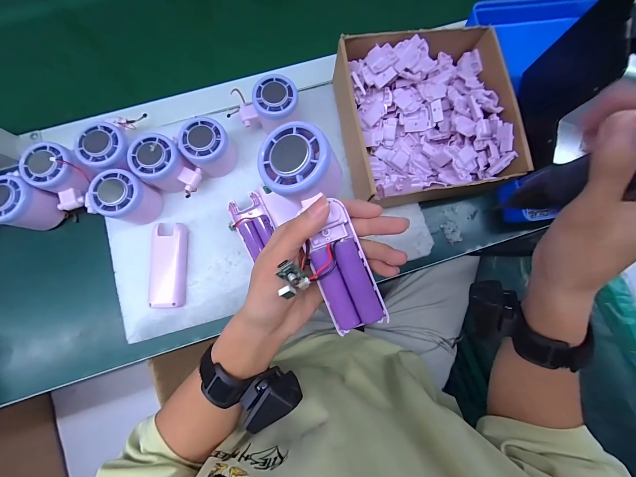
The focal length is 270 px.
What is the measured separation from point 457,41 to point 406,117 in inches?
4.73

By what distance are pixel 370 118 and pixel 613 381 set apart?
45.3 centimetres

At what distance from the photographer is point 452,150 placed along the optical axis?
0.326m

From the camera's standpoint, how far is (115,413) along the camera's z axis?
2.190 ft

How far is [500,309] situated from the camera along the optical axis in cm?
25.5

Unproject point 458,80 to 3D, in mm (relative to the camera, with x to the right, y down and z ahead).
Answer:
(183, -206, 352)

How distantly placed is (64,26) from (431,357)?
3.006 ft

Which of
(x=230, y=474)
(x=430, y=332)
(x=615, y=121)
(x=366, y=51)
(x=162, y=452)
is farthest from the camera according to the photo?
(x=430, y=332)

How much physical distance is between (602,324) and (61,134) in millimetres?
753

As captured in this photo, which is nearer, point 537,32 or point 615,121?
point 615,121

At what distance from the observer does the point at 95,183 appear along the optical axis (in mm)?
304

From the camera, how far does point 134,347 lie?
0.338 meters

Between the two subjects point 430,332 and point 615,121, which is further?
point 430,332

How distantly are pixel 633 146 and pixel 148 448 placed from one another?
0.436 m

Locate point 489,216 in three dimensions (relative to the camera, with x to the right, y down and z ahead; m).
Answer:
(0.241, -0.031, 0.380)

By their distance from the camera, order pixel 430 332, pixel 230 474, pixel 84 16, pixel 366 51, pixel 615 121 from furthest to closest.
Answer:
pixel 84 16 > pixel 430 332 > pixel 366 51 > pixel 230 474 > pixel 615 121

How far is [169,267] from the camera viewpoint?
0.339 metres

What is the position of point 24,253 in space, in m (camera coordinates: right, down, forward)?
(-0.400, 0.020, 0.368)

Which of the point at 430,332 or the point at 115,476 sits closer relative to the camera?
the point at 115,476

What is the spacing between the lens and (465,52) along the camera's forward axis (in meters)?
0.366

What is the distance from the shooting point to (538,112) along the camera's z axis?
346mm

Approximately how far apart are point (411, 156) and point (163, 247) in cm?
33.5

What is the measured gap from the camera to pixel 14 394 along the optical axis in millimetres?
342
